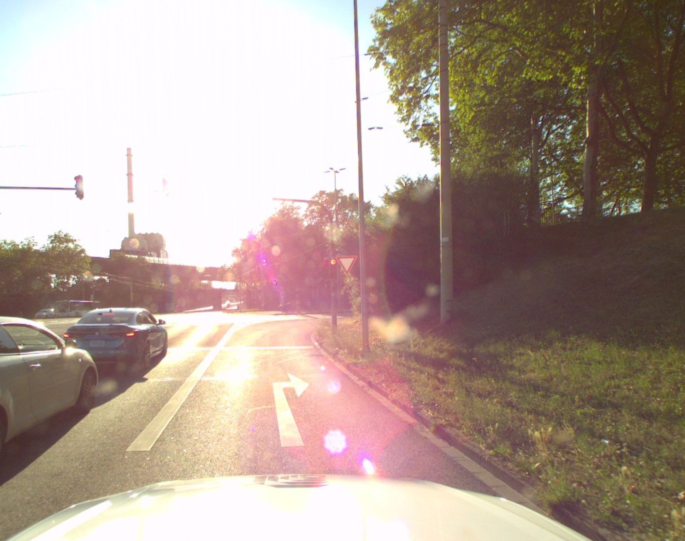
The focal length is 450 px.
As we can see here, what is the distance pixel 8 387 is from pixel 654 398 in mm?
7024

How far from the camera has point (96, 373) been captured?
626 cm

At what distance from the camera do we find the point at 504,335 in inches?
406

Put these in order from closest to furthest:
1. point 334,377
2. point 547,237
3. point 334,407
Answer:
1. point 334,407
2. point 334,377
3. point 547,237

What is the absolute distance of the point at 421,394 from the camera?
6699mm

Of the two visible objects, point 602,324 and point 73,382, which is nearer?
point 73,382

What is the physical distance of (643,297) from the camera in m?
10.2

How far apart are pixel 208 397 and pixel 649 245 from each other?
41.9ft

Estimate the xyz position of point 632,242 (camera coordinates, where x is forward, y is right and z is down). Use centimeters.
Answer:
(1468, 845, -76)

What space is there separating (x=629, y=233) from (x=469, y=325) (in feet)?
22.3

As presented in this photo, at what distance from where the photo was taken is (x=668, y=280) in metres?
10.6

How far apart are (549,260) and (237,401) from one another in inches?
526

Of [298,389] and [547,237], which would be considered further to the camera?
[547,237]

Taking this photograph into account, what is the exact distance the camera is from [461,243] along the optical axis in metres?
18.5

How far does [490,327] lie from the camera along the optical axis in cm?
1151

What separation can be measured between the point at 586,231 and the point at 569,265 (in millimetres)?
4099

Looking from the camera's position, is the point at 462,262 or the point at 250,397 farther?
the point at 462,262

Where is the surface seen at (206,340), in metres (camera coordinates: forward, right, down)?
(17.24, -5.50, 2.76)

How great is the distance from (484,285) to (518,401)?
11706mm

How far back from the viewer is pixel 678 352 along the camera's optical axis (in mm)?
6823

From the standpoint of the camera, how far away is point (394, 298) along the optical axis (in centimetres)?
1846

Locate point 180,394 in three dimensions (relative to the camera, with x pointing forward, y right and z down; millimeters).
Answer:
(7101, -2750, 2058)

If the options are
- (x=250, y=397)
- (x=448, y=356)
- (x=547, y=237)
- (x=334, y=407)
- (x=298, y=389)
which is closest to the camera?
(x=334, y=407)
